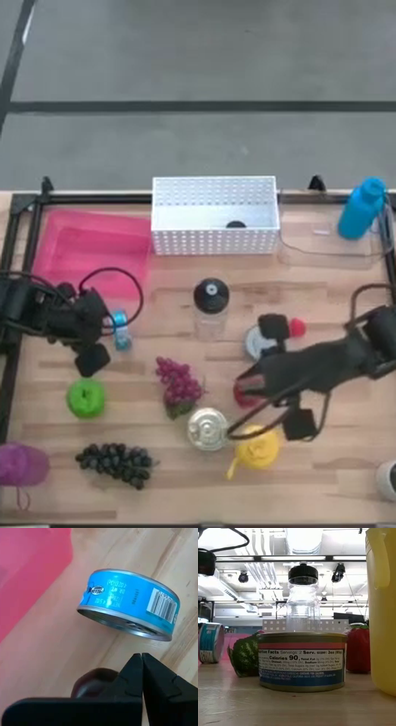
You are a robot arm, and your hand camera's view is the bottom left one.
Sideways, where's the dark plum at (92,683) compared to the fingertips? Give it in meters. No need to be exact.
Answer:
Left 0.04m.
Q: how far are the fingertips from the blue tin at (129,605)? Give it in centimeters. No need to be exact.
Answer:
4cm.
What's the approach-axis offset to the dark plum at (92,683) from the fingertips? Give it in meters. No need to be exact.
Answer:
0.03m.
